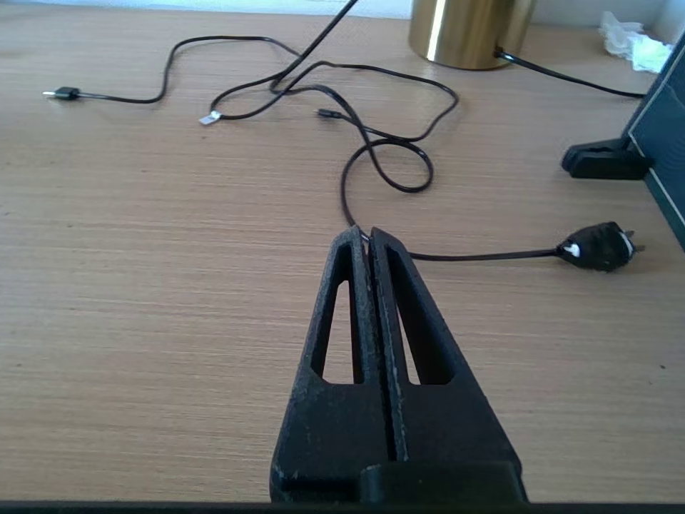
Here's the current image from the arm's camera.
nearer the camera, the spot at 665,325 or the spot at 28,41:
spot at 665,325
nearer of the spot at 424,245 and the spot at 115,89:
spot at 424,245
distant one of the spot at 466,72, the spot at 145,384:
spot at 466,72
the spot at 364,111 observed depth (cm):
41
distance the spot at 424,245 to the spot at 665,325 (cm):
15
